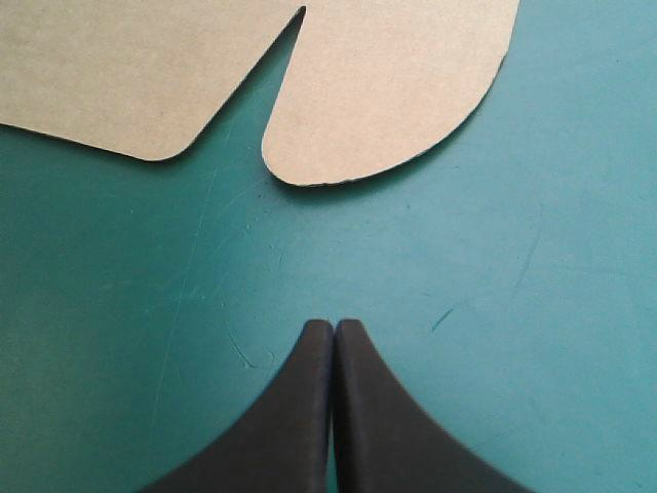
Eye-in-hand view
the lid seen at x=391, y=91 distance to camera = 23.4 centimetres
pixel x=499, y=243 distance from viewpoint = 21.0 centimetres
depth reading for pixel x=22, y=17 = 26.5 centimetres
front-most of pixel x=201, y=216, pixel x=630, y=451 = Pixel x=630, y=451
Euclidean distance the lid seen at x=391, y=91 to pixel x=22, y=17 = 19.6 centimetres
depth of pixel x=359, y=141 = 22.6 centimetres
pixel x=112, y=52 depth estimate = 25.3 centimetres
